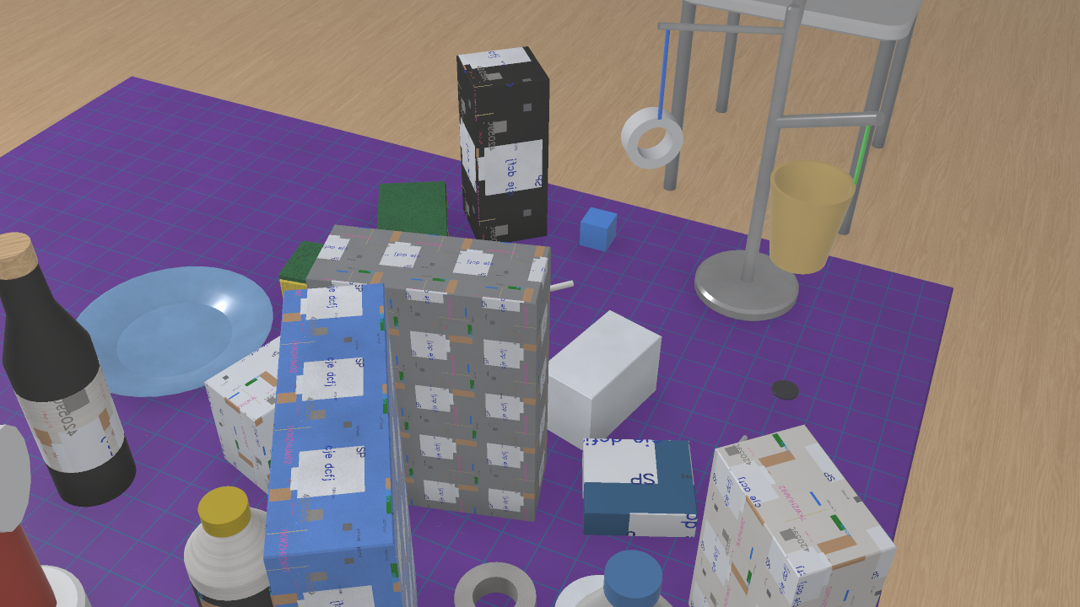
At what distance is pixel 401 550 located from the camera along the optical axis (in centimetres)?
52.2

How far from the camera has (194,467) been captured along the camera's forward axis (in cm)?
84.7

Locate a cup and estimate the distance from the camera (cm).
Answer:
(804, 222), 86.2 cm

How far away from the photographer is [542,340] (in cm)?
72.2

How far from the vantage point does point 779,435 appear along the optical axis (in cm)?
65.5

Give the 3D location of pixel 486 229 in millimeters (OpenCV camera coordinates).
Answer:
(-55, -75, 1069)

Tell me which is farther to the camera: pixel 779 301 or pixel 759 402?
pixel 779 301

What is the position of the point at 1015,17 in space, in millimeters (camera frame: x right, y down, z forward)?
(1363, -821, 2999)

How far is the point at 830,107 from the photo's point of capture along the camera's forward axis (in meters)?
2.581

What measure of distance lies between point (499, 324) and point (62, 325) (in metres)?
0.310

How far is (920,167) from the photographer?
2373 millimetres

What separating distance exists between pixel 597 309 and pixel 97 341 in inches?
18.16

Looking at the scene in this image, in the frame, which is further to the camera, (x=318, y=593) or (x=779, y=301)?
(x=779, y=301)

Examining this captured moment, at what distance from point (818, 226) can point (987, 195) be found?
161.8cm

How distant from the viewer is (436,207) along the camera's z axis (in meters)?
1.078

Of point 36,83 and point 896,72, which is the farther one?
point 36,83

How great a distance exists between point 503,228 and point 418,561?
1.324 ft

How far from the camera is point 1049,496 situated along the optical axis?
1635 millimetres
